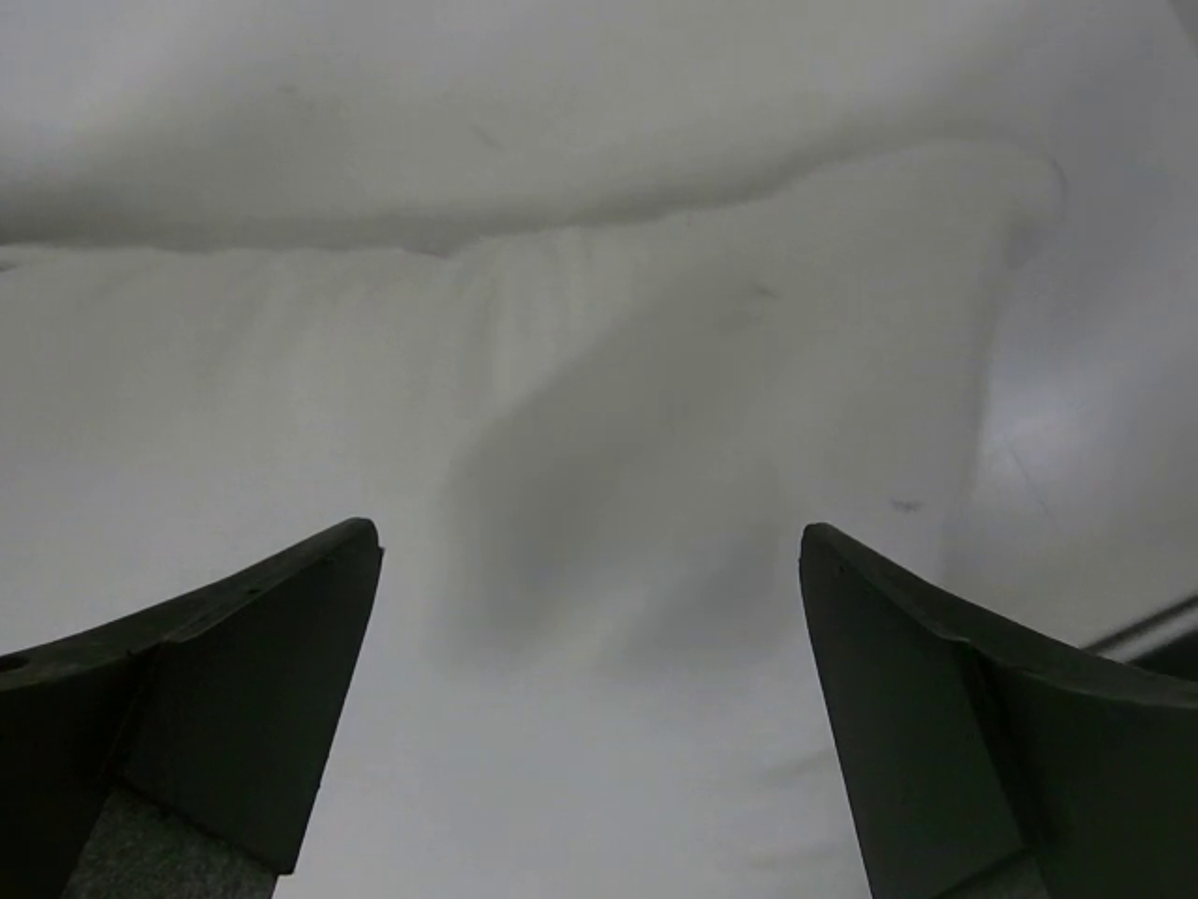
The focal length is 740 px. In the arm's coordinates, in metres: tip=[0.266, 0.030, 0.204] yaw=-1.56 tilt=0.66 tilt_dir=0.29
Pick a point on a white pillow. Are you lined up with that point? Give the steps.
White pillow: pixel (592, 429)
Spot straight below the gripper: (695, 387)
Gap right in the picture ≈ -0.014 m
Gap up in the picture ≈ 0.008 m, ignoring height (the point only appears below the landing spot because of the viewpoint)
Picture right, in the arm's axes = (cos(yaw), sin(yaw)) = (cos(-1.56), sin(-1.56)) = (0.011, -1.000)
Picture up, in the arm's axes = (-sin(yaw), cos(yaw)) = (1.000, 0.011)
Move = gap right × picture right + gap up × picture up = -0.014 × (0.011, -1.000) + 0.008 × (1.000, 0.011) = (0.008, 0.014) m
Target = tip + move = (0.266, 0.030) + (0.008, 0.014) = (0.274, 0.044) m
Length of the move = √(0.008² + 0.014²) = 0.016 m
Lined up (within 0.02 m)? 0.016 < 0.02, so yes
